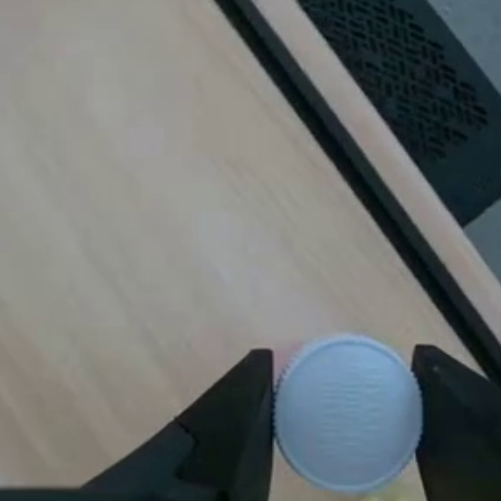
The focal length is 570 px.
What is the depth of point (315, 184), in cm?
19.7
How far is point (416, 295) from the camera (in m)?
0.199
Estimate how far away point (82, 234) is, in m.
0.185
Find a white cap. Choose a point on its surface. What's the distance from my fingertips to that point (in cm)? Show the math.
Where the fingertips would meet: at (341, 374), depth: about 10.9 cm
White cap: at (348, 390), depth: about 9.3 cm
Ahead = object depth - fingertip depth = 9.3 - 10.9 = -1.6 cm
Right of the fingertips: about 0.0 cm
Down from the fingertips: about 0.0 cm
Total distance = sqrt(ahead^2 + right^2 + down^2) = sqrt((-1.6)^2 + 0.0^2 + 0.0^2) = 1.6 cm
